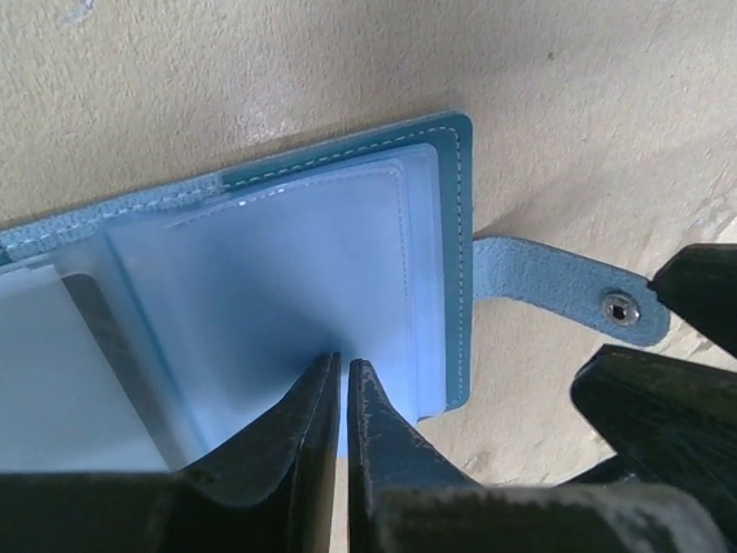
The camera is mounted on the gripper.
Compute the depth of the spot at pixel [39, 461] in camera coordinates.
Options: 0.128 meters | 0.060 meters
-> 0.128 meters
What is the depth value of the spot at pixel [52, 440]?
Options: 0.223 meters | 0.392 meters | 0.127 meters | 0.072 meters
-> 0.127 meters
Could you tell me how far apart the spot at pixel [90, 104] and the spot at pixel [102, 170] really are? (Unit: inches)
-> 0.5 inches.
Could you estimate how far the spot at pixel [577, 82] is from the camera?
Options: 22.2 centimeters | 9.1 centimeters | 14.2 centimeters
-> 14.2 centimeters
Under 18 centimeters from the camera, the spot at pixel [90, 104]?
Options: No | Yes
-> Yes
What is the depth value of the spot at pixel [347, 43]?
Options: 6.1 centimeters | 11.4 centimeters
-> 11.4 centimeters
